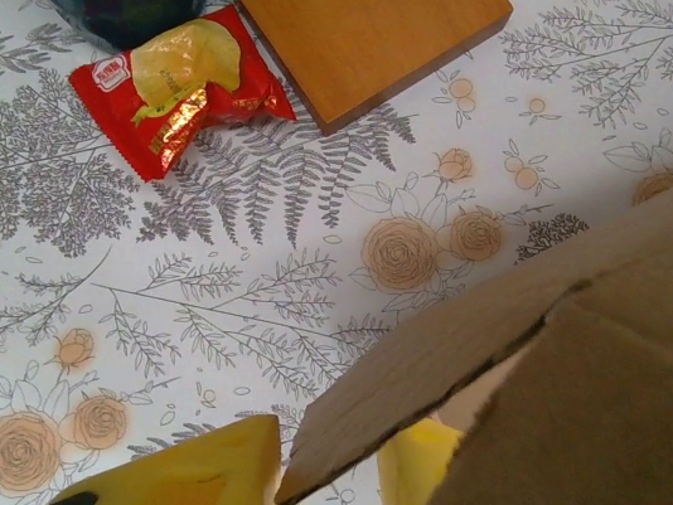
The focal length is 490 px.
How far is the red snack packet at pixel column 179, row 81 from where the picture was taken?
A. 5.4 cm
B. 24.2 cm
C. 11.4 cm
B. 24.2 cm
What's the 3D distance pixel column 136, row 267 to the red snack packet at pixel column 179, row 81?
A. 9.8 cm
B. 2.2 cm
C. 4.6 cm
A. 9.8 cm
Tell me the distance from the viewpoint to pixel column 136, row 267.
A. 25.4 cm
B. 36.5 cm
A. 25.4 cm
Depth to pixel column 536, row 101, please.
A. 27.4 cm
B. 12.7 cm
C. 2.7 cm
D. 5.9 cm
A. 27.4 cm
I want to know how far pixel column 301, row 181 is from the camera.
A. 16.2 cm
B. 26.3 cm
B. 26.3 cm
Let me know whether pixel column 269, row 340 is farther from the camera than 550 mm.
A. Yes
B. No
B. No
